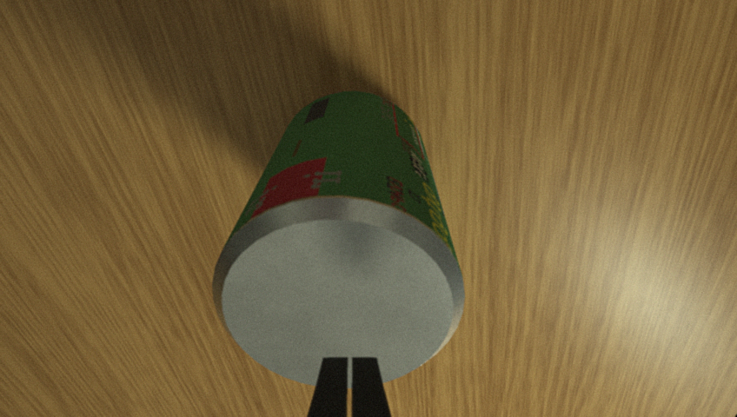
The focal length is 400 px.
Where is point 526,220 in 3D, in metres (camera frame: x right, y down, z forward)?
(0.089, 0.007, 0.229)

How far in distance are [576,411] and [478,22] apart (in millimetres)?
305

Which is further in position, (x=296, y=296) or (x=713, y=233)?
(x=713, y=233)

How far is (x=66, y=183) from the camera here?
0.219m

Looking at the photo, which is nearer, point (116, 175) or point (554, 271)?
point (116, 175)

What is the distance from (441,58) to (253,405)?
0.949ft

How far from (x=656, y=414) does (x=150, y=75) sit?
42.3 centimetres

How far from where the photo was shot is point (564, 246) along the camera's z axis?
0.782ft

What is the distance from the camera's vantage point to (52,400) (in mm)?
318

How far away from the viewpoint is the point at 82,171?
0.216 metres

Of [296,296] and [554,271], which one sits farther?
[554,271]

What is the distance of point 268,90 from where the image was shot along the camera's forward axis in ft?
0.633

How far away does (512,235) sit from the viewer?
23.5cm

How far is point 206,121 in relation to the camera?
0.659 ft

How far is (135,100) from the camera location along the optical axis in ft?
0.642

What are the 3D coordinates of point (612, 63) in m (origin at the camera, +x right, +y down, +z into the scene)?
(0.112, -0.066, 0.185)

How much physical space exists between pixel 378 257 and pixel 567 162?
0.151 metres

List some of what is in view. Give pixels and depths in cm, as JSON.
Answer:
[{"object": "can", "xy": [341, 247], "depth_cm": 10.4}]
